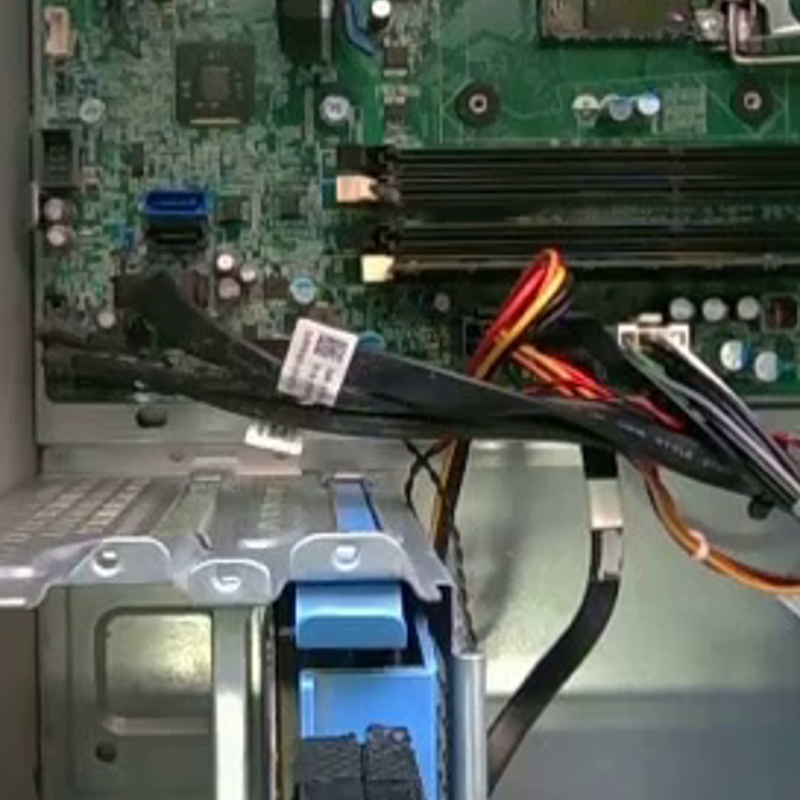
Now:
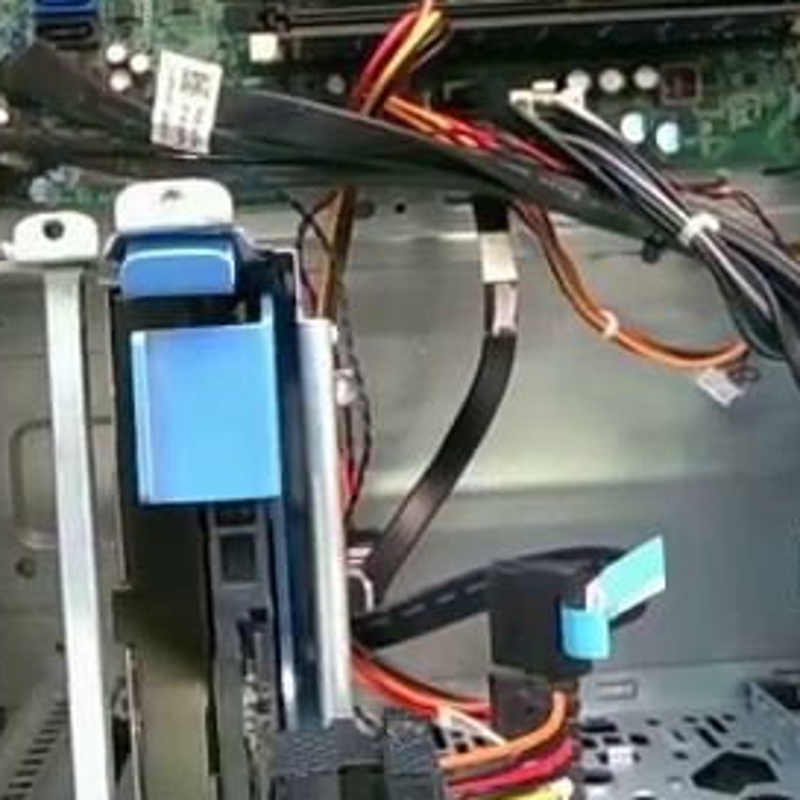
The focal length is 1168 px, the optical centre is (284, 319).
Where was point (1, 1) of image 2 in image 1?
[111, 197]
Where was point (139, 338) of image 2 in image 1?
[307, 679]
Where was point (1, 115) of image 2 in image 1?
[112, 323]
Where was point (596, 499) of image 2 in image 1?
[673, 707]
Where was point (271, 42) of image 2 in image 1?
[383, 263]
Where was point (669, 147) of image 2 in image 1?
[768, 377]
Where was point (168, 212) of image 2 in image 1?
[342, 564]
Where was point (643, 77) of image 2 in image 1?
[745, 308]
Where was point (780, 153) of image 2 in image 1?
out of view
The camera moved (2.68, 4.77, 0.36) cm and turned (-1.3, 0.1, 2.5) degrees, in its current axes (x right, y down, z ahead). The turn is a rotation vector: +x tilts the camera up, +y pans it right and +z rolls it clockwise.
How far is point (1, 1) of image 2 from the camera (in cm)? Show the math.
Same point in image 1: (111, 197)
Lens distortion: small
Without the rotation = (111, 197) rotated by (1.3, -0.1, -2.5) degrees = (103, 178)
Disparity in y = 178 - 1 = 177 px
Pixels from centre = 178 - 319 = -141 px
Depth = (focal length * move down - pixels from centre * move ahead) / disparity = (1168 * 4.77 - (-141) * 0.36) / 177 = (5571.36 - (-50.76)) / 177 = 5622.12 / 177 = 31.8 cm
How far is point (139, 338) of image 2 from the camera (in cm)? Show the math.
Same point in image 1: (307, 679)
Lens distortion: small
Without the rotation = (307, 679) rotated by (1.3, -0.1, -2.5) degrees = (320, 649)
Disparity in y = 649 - 338 = 311 px
Pixels from centre = 649 - 319 = 330 px
Depth = (focal length * move down - pixels from centre * move ahead) / disparity = (1168 * 4.77 - 330 * 0.36) / 311 = (5571.36 - 118.8) / 311 = 5452.56 / 311 = 17.5 cm
